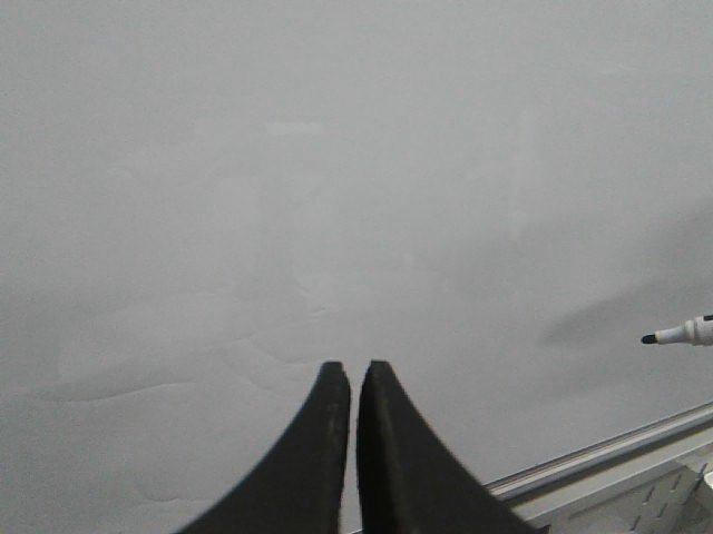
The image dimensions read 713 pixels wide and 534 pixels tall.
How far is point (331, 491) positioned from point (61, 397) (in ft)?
0.60

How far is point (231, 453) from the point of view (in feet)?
0.86

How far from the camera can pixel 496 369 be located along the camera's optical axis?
32.1 centimetres

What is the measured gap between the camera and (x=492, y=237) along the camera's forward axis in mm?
273

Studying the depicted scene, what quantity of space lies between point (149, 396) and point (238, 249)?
0.242 feet

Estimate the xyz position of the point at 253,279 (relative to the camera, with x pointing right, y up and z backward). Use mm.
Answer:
(-43, -14, -225)

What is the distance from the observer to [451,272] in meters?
0.27

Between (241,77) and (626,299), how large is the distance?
0.909ft

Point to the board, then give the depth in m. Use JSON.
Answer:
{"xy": [335, 167], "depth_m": 0.219}

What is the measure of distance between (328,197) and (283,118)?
0.122 ft

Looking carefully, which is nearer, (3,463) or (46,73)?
(46,73)

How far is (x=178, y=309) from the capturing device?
0.715 feet

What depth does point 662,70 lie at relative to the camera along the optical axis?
27.5 centimetres

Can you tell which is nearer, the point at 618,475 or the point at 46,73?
the point at 46,73

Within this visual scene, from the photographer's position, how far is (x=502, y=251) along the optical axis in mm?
281

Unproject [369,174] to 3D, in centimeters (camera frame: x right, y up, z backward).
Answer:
(0.5, 2.9, -22.7)

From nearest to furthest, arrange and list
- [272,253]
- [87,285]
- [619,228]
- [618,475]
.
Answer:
[87,285] → [272,253] → [619,228] → [618,475]

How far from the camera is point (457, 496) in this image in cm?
6.8
